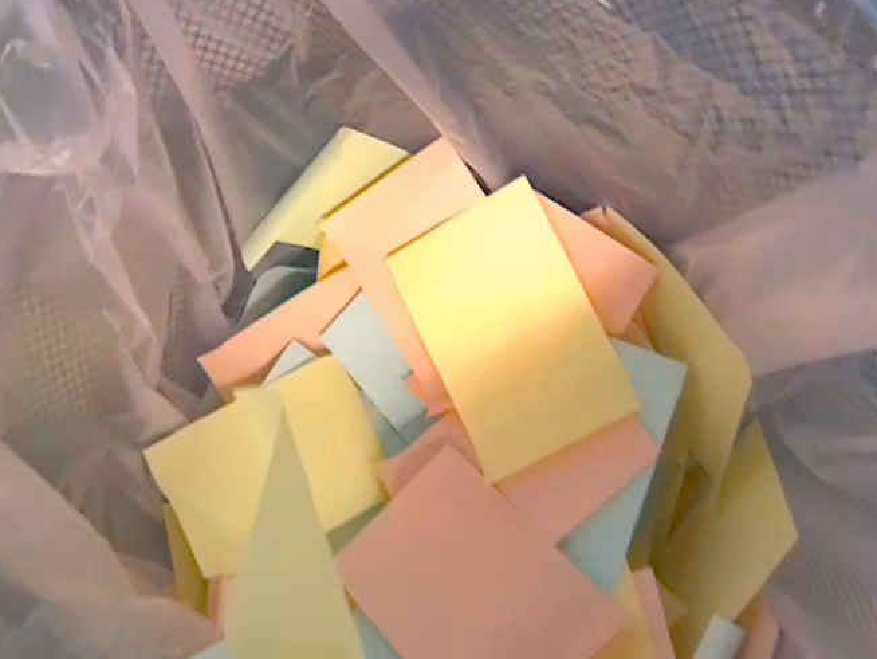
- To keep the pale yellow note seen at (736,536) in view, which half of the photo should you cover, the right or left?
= left
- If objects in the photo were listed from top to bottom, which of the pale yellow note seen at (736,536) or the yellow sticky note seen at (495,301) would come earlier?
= the yellow sticky note
